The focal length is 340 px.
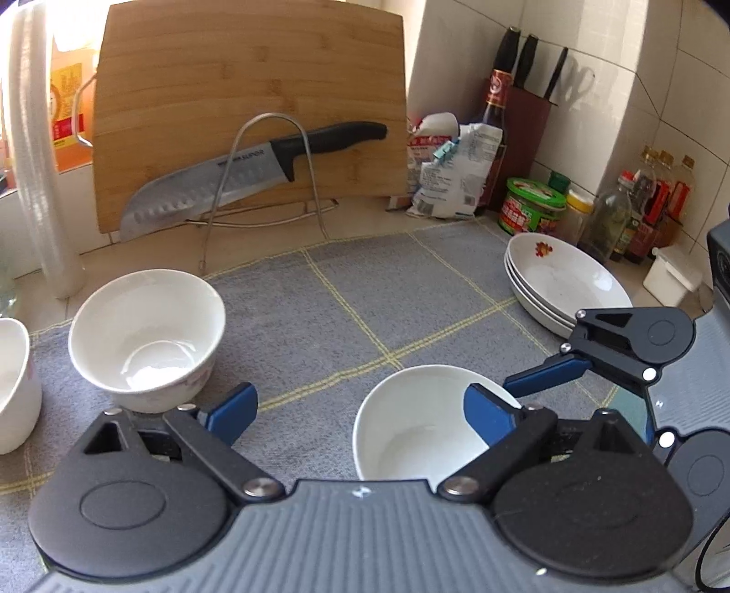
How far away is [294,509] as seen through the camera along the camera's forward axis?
0.05m

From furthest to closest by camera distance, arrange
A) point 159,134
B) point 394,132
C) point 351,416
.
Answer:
point 394,132 > point 159,134 > point 351,416

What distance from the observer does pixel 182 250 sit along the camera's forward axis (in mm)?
339

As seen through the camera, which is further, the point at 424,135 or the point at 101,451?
the point at 424,135

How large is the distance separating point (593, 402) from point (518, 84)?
0.55m

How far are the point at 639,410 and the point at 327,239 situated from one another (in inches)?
15.87

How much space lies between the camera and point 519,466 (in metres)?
0.07

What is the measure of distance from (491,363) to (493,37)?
1.852ft

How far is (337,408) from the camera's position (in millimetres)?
227

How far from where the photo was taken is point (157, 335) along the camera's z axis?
230mm

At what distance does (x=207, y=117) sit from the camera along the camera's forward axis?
0.875 feet

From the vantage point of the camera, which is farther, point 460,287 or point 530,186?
point 530,186

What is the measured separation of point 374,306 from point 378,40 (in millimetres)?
321

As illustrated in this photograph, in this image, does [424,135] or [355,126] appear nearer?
[355,126]

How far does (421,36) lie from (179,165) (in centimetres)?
39.5

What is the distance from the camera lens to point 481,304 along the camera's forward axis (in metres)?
0.34

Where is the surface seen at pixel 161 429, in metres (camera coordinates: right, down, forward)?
(-0.058, 0.036, 0.082)

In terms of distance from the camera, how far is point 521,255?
1.255ft

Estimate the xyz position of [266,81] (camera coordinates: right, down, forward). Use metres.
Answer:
(-0.096, -0.229, 0.281)

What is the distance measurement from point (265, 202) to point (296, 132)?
0.263 feet

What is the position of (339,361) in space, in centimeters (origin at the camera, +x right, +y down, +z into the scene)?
(-1.7, 4.3, 25.9)

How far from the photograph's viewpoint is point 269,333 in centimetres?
26.7

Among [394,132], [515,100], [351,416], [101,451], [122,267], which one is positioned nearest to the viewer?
[101,451]
